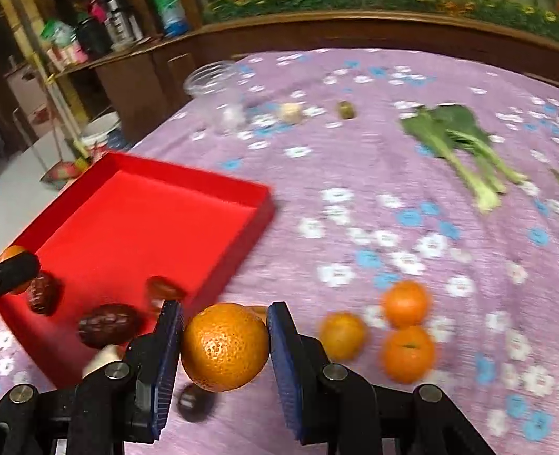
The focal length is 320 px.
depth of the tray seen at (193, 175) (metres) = 0.32
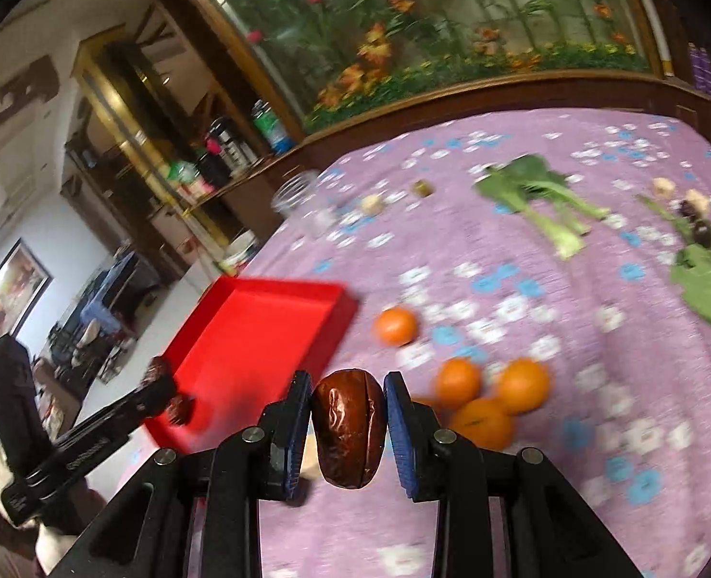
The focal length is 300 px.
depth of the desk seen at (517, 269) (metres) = 0.23
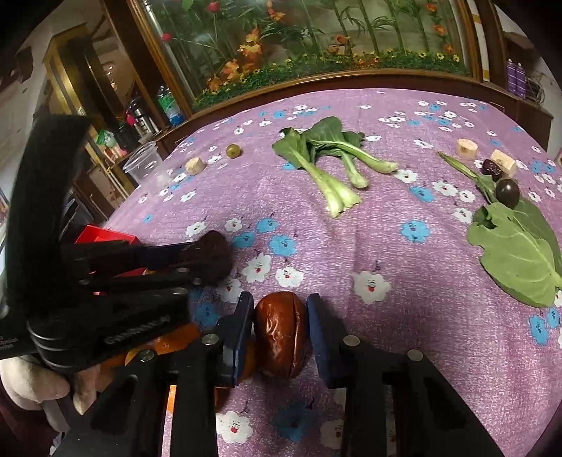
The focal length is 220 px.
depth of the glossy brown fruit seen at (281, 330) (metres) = 0.10
